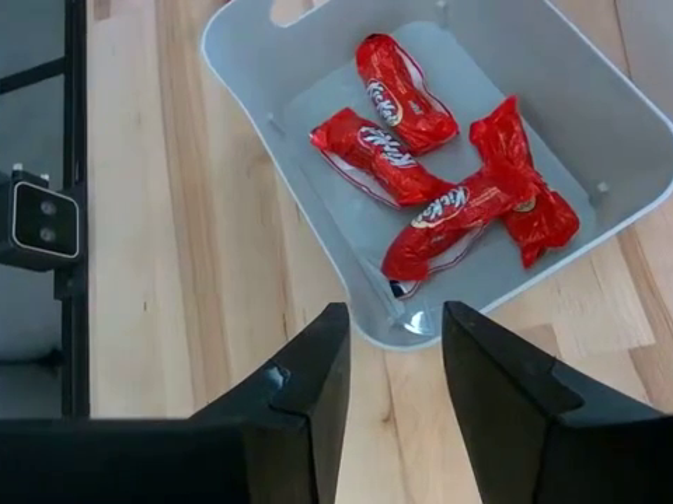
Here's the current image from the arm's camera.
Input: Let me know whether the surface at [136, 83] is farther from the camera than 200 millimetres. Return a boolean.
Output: True
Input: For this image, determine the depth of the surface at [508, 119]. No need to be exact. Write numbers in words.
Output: Two hundred thirty-one millimetres
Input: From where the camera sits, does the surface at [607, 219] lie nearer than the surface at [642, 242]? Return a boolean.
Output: True
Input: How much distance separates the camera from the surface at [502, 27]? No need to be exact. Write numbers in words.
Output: Two hundred twenty-one millimetres
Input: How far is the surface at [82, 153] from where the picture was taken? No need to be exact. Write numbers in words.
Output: Three hundred forty-three millimetres
